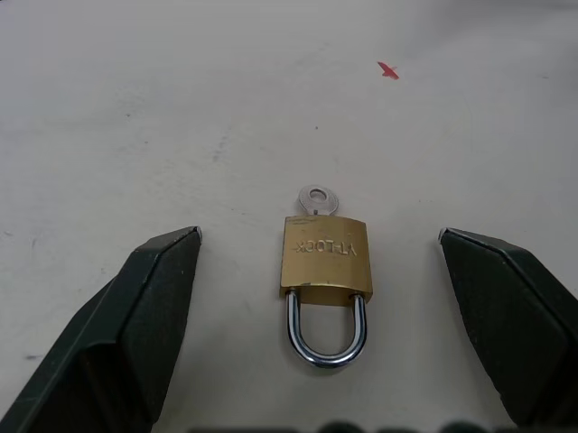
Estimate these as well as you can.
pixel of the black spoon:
can't see any black spoon
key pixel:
column 315, row 199
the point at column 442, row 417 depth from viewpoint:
80mm
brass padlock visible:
yes
